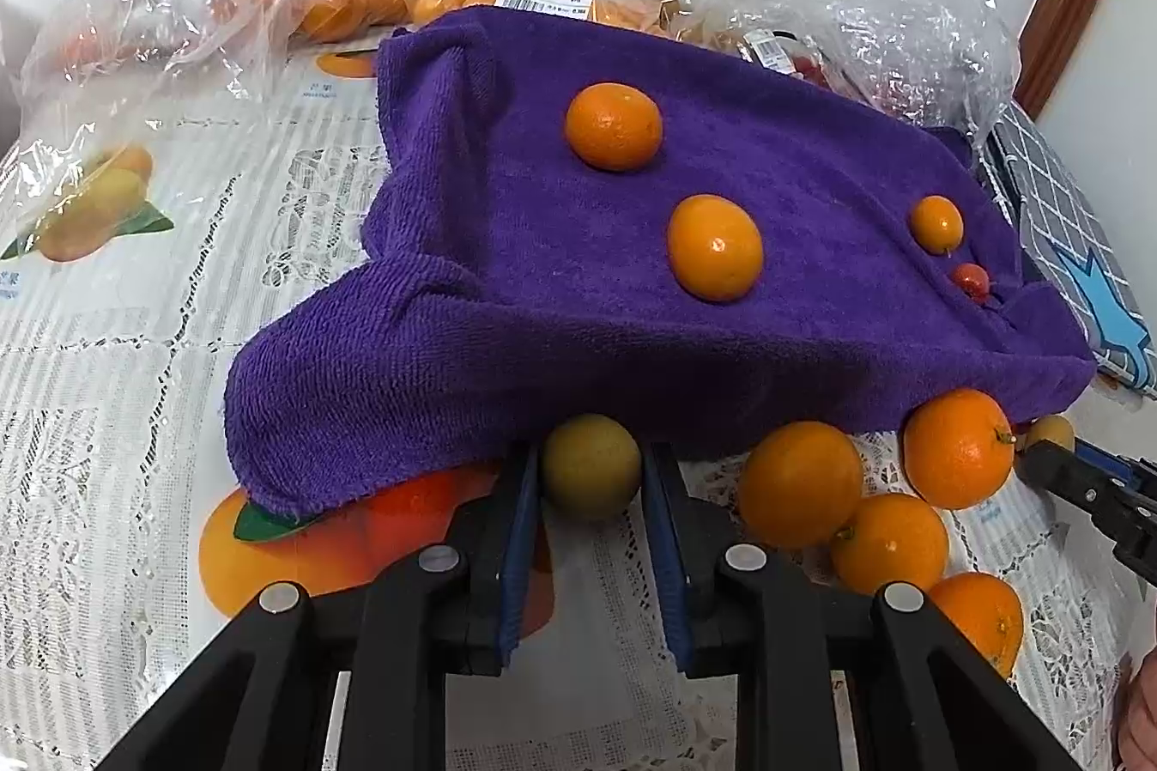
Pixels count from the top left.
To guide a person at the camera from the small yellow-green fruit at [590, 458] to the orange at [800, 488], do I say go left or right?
right
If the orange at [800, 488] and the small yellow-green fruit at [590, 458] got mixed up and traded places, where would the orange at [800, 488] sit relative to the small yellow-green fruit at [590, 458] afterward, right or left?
left
